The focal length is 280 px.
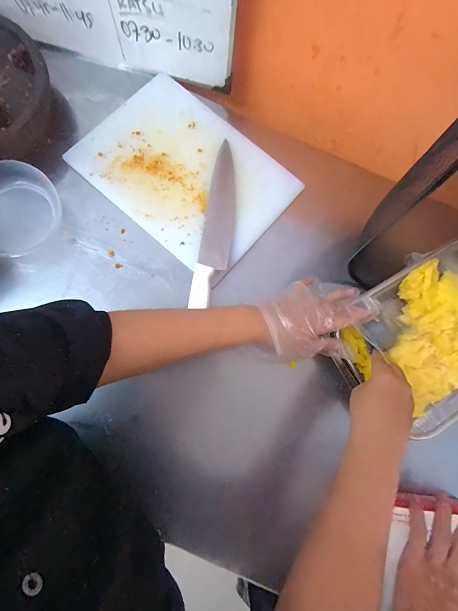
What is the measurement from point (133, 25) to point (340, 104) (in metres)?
0.372

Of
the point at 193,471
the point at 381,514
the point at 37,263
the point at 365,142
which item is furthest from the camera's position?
the point at 365,142

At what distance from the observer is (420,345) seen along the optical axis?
16.40 inches

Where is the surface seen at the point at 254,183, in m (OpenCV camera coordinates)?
(0.044, -0.213, 0.495)

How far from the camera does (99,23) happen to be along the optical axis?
473 mm

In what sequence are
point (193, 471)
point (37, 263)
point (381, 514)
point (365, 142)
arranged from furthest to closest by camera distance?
point (365, 142) > point (37, 263) > point (193, 471) > point (381, 514)

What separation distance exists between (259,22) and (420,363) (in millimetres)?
575

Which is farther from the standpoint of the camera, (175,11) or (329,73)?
(329,73)

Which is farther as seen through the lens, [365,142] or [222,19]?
[365,142]

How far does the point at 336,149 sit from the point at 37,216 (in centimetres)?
57.4

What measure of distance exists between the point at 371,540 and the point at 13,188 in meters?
0.667

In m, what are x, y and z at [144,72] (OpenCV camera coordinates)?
(-0.158, -0.433, 0.529)

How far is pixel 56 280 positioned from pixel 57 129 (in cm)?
28.0

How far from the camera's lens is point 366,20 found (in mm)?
389

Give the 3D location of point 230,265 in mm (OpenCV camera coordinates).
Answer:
(3, -67, 470)

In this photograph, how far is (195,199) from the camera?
1.598 ft

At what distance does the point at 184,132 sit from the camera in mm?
509

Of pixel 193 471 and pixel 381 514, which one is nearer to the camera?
pixel 381 514

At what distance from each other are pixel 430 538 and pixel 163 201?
61.0 centimetres

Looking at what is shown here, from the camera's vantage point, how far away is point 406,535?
14.14 inches

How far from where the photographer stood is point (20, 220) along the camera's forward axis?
462 mm

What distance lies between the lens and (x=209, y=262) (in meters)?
0.450

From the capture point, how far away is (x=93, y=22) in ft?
1.545
